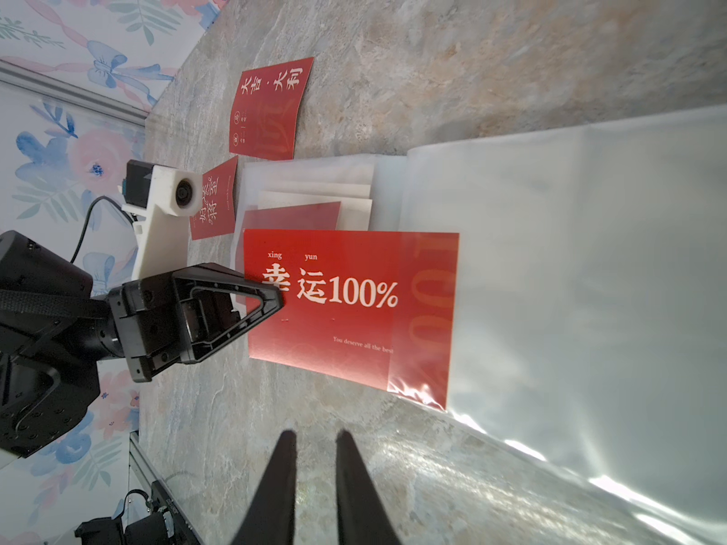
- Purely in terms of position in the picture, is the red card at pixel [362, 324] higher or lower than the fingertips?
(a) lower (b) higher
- b
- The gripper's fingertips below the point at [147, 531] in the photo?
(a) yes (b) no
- b
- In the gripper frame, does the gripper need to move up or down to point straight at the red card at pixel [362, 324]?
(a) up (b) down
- b
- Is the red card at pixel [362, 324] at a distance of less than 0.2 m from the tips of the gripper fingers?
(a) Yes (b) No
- a
